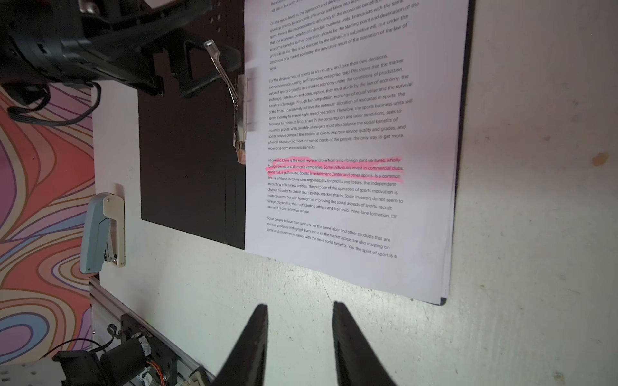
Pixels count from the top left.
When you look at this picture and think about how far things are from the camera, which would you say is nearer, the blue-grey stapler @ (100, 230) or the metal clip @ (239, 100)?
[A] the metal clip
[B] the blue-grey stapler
A

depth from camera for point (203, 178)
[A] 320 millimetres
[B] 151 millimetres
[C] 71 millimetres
A

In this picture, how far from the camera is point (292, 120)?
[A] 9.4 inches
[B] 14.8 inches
A

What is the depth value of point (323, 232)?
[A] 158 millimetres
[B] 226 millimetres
B

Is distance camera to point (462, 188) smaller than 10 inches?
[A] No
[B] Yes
B

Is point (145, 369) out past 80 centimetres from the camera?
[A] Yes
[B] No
B

